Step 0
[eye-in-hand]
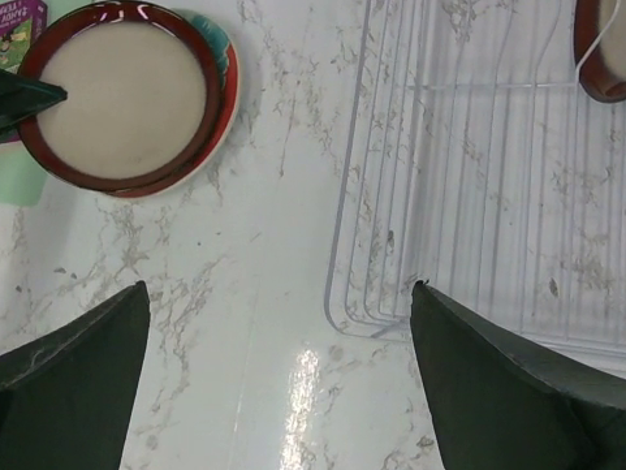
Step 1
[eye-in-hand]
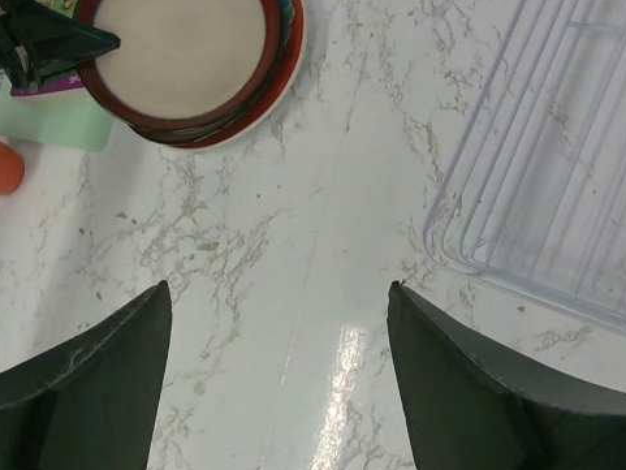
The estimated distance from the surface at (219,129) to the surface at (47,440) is 43.2 cm.
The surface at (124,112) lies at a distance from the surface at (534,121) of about 36.2 cm.
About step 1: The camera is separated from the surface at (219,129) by 47.9 cm.
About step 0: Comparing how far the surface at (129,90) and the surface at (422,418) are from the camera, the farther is the surface at (129,90).
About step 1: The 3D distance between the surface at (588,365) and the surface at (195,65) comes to 42.2 cm.
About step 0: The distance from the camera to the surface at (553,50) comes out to 42.6 cm.
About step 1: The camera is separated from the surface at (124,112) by 47.6 cm.
